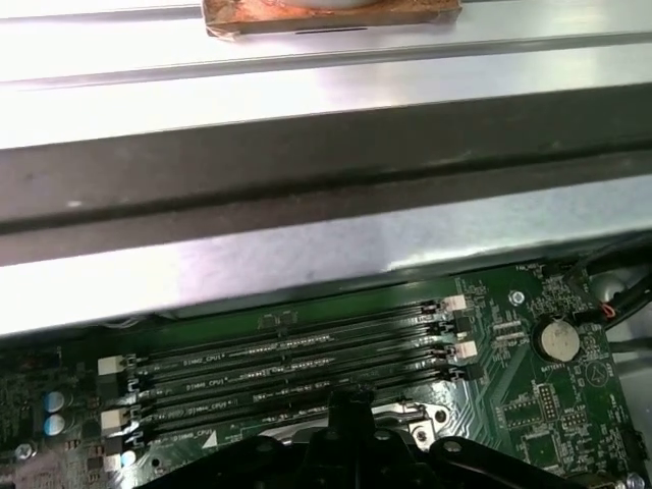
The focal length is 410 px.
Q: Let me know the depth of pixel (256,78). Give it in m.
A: Around 0.232 metres.
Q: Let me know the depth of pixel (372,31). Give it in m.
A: Around 0.249 metres.
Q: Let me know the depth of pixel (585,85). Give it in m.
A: Around 0.256 metres.
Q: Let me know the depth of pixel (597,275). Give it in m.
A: Around 0.229 metres.
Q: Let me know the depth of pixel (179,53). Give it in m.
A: Around 0.229 metres.
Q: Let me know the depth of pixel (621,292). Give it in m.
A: Around 0.224 metres.
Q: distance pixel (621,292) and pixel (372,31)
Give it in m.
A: Best guess: 0.213 metres.
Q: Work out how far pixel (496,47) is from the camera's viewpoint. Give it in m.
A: Around 0.257 metres.
